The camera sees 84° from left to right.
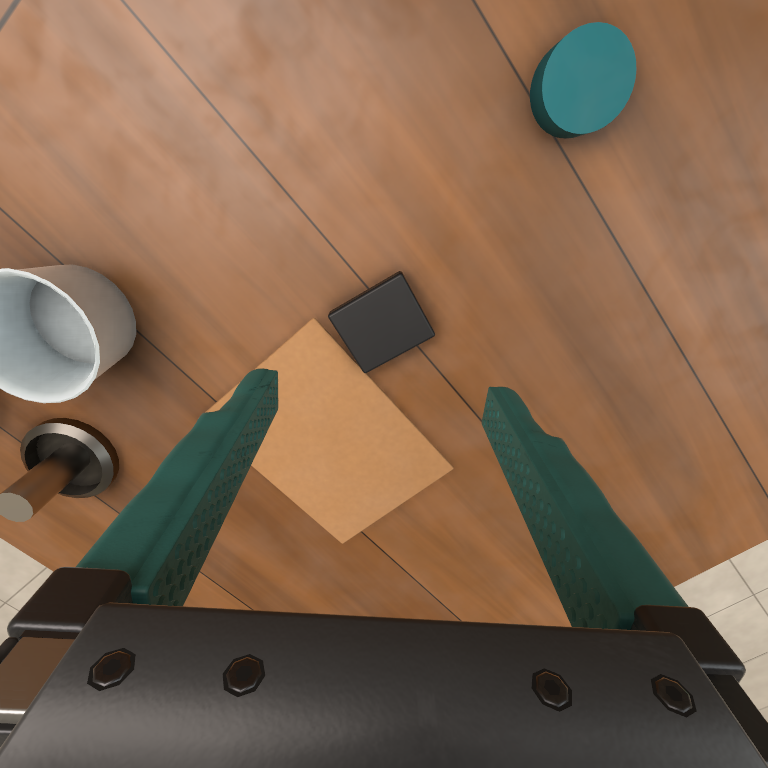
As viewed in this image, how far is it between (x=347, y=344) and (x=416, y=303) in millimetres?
53

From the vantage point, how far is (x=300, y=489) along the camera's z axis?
13.51 inches

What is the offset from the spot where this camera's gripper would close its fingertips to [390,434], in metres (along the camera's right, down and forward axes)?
(0.005, 0.033, 0.155)

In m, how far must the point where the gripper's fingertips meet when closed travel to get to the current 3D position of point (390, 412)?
0.149

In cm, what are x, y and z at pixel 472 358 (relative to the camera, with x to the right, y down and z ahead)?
(6.3, -1.8, 30.3)

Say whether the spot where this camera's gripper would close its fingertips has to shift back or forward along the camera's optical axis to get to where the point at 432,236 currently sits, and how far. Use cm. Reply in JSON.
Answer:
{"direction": "forward", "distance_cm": 10.2}

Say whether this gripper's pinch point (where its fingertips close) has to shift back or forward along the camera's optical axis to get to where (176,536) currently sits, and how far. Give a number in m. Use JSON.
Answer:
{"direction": "back", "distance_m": 0.085}

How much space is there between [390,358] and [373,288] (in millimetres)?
48

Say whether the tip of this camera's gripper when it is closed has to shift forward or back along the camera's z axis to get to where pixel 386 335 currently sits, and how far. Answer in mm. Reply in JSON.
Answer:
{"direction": "forward", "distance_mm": 115}

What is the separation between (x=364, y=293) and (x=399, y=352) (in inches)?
1.80

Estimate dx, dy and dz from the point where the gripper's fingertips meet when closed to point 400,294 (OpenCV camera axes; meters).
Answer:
(0.011, -0.062, 0.104)

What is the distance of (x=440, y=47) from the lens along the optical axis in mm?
231

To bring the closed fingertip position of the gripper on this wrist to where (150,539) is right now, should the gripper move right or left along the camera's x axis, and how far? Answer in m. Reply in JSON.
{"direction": "left", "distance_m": 0.043}

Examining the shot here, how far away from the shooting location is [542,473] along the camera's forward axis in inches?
4.47

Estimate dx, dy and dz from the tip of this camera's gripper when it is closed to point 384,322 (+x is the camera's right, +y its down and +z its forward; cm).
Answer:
(0.1, -4.6, 11.1)

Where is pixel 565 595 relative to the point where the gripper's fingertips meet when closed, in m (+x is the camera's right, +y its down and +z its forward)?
(0.040, 0.041, -0.075)

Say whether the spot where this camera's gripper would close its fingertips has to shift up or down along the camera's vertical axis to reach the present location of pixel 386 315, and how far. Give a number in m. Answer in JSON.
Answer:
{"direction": "up", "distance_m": 0.050}

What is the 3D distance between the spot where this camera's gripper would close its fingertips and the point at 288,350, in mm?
147

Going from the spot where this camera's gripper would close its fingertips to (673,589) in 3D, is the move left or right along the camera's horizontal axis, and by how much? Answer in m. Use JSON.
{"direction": "right", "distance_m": 0.055}

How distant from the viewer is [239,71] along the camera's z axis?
0.770 ft
